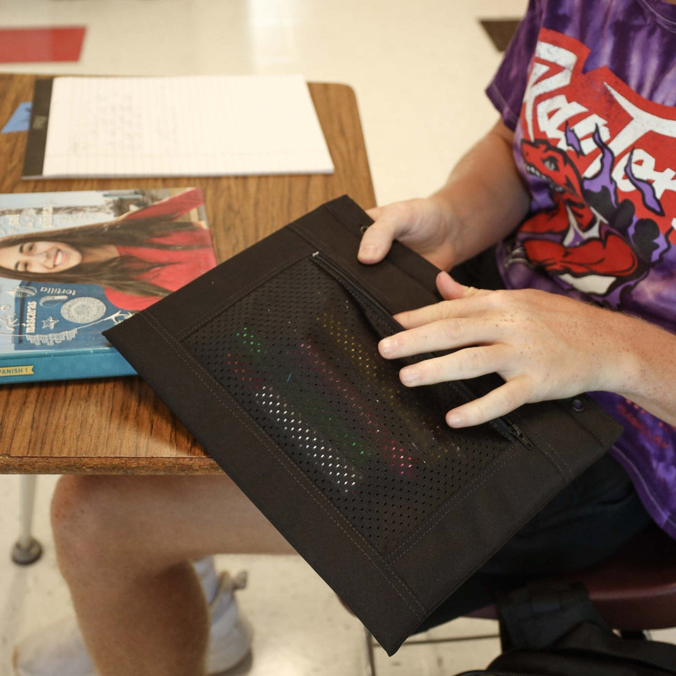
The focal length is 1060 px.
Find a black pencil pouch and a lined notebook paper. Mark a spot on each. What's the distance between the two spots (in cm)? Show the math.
Black pencil pouch: pixel (352, 420), depth: about 72.6 cm
Lined notebook paper: pixel (175, 126), depth: about 99.7 cm
Offset in the image plane: about 30.2 cm
Depth offset = 99.7 - 72.6 = 27.1 cm
Distance = sqrt(offset in the image plane^2 + depth offset^2) = sqrt(30.2^2 + 27.1^2) = 40.6 cm
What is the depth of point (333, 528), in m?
0.696
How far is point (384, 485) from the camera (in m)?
0.712
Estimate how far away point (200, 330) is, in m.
0.750
